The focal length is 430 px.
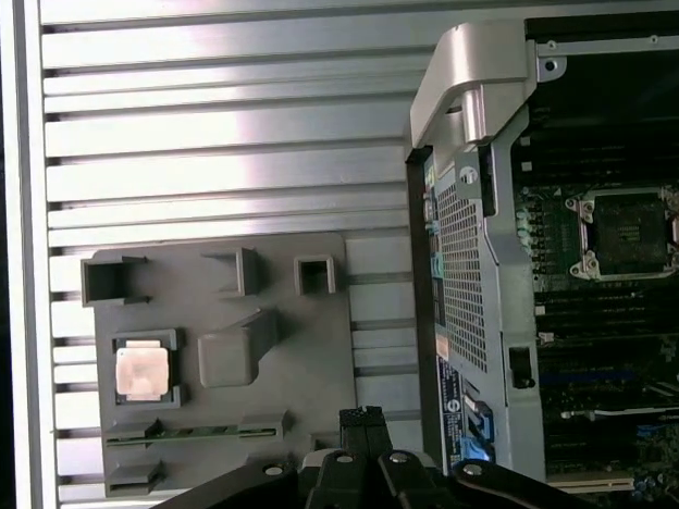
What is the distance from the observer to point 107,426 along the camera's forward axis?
1.194 ft

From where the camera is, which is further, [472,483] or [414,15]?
[414,15]

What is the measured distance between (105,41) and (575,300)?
0.464 metres

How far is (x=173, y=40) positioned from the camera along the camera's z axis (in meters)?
0.382

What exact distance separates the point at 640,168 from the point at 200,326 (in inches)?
15.36

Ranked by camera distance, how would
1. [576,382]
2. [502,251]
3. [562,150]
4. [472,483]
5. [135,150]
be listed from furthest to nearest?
[135,150]
[562,150]
[576,382]
[502,251]
[472,483]

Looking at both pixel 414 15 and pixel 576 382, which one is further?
pixel 414 15

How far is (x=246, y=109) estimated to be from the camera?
0.380m

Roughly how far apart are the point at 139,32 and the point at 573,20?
35.1 cm

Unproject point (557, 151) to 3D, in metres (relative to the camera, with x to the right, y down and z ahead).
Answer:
(0.180, -0.085, 0.354)

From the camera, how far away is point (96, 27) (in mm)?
384

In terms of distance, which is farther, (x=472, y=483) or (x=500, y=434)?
(x=500, y=434)

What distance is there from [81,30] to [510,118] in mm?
386

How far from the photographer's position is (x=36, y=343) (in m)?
0.377

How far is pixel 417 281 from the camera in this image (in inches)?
14.03

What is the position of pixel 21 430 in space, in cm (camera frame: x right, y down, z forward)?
(-27.8, 15.3, 37.1)

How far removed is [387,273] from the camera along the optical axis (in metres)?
0.375

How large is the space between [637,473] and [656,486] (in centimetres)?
2.1

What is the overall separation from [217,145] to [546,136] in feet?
0.917

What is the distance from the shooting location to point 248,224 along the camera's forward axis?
377 millimetres

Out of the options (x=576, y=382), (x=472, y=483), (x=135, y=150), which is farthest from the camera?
(x=135, y=150)

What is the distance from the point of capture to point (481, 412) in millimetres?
230

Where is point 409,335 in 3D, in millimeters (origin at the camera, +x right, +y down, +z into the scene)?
(61, 70, 372)
